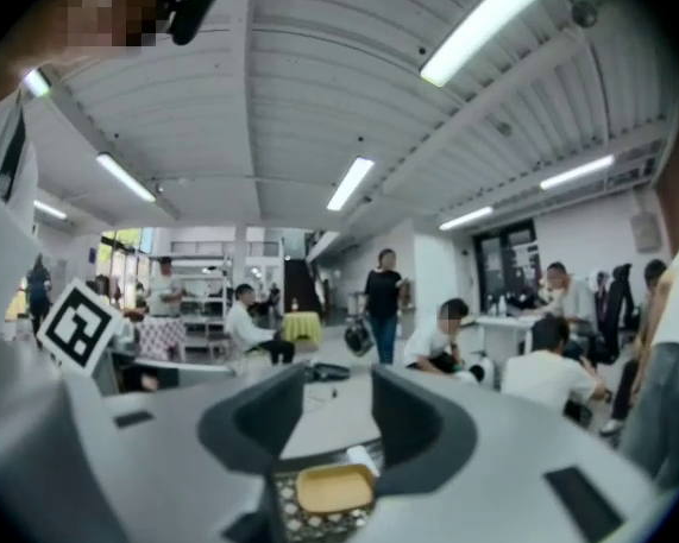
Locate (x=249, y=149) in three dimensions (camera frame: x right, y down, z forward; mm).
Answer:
(-1017, -1409, 1678)

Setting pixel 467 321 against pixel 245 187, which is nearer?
pixel 245 187

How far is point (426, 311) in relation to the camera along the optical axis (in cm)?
364.0

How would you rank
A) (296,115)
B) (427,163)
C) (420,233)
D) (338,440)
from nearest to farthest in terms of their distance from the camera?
(338,440) < (296,115) < (427,163) < (420,233)

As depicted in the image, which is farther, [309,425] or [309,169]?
[309,169]

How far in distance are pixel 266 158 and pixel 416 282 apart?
11.594 feet

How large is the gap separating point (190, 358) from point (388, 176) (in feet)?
14.236

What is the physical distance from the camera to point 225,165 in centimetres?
193.1

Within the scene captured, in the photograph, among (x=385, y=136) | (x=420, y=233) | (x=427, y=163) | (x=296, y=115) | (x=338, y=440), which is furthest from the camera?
(x=420, y=233)

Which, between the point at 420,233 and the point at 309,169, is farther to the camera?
the point at 420,233

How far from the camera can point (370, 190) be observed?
300.5 centimetres

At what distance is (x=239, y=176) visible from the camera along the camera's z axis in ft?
6.892

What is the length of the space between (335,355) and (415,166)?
3.045 metres

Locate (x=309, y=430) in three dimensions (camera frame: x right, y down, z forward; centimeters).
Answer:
(-23.0, 127.3, 111.6)

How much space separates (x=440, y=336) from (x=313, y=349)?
220.6 centimetres

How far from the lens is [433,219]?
4.116 m

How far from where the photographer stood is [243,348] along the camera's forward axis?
63.95 inches

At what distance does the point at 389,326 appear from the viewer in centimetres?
203.2

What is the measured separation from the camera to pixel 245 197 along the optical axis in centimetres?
290.1

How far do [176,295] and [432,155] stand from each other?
3810mm

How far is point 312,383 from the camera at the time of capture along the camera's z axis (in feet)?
6.167

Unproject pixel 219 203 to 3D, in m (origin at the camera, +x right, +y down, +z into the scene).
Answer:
(-2.345, -1.354, 2.987)

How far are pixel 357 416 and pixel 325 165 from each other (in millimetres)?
2970
